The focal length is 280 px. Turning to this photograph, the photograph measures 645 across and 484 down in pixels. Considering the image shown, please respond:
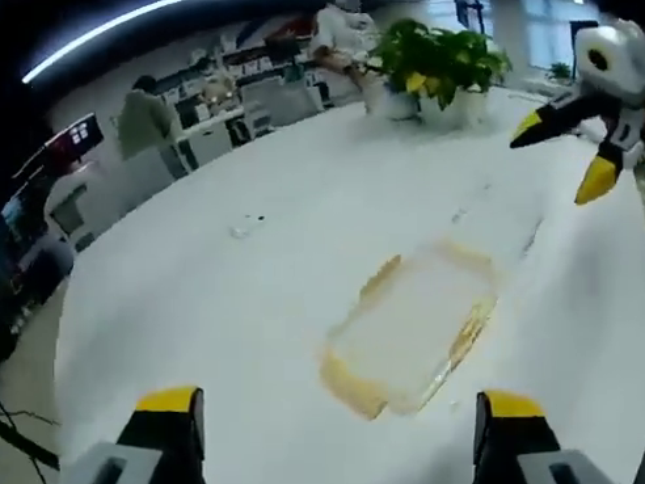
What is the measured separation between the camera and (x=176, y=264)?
1.398ft

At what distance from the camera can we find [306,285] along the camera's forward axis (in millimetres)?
310

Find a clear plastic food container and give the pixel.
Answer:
(414, 329)

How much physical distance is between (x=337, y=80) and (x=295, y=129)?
70.8 cm

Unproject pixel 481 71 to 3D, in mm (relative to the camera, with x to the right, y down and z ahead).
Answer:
(397, -455, 528)

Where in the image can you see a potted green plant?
(442, 68)

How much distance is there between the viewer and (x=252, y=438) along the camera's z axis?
18.1 cm

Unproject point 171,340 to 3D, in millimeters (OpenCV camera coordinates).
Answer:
(-191, 117, 291)

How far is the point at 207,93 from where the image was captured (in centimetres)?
361.6

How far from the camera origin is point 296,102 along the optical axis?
2.52m

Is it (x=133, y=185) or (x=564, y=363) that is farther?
(x=133, y=185)

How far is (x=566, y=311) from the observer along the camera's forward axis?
0.18m

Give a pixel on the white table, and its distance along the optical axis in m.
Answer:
(228, 333), 0.280 m

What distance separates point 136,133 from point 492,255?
7.364 ft

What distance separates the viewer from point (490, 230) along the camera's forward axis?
307 mm

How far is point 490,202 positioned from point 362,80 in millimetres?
1121

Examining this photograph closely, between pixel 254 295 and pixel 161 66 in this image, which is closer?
pixel 254 295

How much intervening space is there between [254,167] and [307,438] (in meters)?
0.67

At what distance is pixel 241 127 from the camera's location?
276.5cm

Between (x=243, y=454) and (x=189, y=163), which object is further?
(x=189, y=163)
